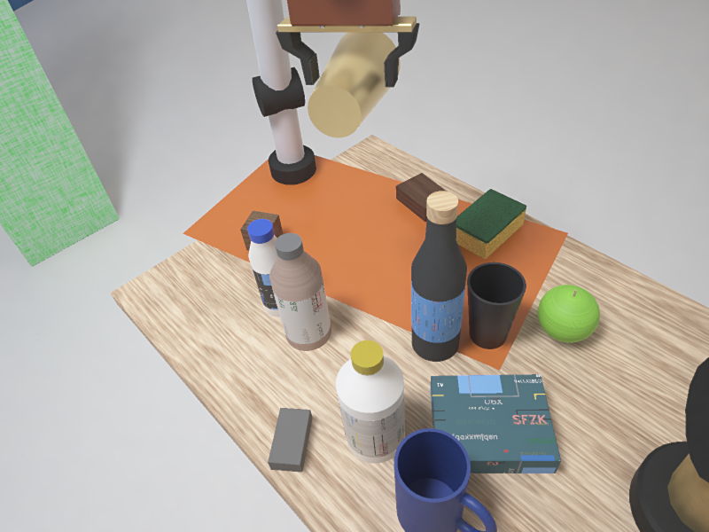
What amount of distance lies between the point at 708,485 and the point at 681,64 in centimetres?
255.2

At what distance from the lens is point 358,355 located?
1.633 ft

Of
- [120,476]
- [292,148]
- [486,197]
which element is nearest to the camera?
[486,197]

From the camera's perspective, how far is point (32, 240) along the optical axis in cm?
180.1

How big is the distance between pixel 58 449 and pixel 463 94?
2010 millimetres

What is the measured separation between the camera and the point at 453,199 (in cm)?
52.8

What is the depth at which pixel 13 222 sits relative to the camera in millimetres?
1730

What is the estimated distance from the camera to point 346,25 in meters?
0.446

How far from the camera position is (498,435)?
0.568 m

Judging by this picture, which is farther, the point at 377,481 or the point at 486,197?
the point at 486,197

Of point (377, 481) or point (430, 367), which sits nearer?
point (377, 481)

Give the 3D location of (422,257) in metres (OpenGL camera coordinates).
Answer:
(0.071, 0.009, -0.571)

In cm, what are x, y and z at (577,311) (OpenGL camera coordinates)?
(25.9, -5.3, -63.4)

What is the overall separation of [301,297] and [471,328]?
213mm

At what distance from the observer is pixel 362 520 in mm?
551

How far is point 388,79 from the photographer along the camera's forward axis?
0.472m

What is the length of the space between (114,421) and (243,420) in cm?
94.8
